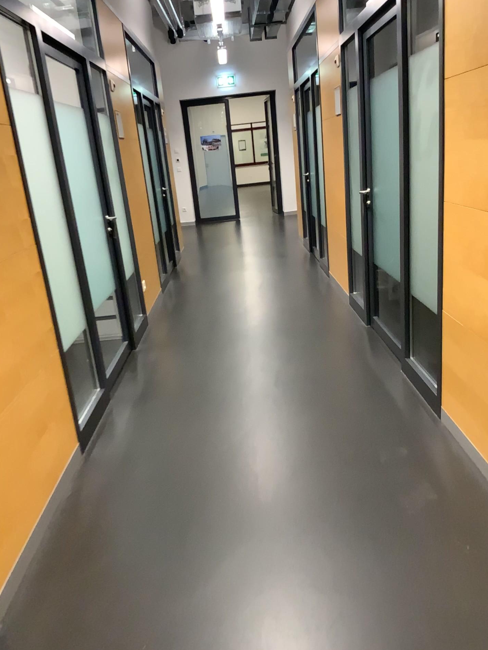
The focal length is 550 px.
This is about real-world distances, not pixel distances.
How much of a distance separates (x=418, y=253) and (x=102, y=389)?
6.52 ft

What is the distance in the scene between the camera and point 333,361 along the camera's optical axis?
360cm

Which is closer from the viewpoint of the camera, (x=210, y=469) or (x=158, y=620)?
(x=158, y=620)

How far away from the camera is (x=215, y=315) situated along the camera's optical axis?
4874 millimetres

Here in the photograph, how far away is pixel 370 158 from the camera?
3795mm

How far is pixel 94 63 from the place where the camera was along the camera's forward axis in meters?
3.79

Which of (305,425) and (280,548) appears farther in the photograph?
(305,425)

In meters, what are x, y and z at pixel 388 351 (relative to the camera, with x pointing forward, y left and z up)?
(3.62, -0.95, -0.17)

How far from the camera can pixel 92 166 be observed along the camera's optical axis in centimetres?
373

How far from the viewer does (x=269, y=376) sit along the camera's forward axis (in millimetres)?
3495

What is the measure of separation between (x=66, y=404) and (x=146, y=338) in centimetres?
190

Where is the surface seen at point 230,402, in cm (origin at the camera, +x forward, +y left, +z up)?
(319, 7, -45)

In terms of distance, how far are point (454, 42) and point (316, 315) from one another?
109 inches

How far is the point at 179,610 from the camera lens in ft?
5.73

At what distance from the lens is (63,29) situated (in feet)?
10.3

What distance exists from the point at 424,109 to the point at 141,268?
2861 millimetres

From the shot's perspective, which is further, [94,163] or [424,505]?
[94,163]

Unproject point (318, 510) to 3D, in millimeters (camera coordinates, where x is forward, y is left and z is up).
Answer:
(2158, -292, -727)

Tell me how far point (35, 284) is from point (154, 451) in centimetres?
101

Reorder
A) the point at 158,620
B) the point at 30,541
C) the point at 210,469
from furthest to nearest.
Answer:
the point at 210,469
the point at 30,541
the point at 158,620

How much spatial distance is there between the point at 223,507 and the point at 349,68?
321 cm

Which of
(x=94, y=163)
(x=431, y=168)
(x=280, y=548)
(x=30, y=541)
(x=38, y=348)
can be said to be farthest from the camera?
(x=94, y=163)

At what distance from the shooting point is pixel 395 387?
10.2ft
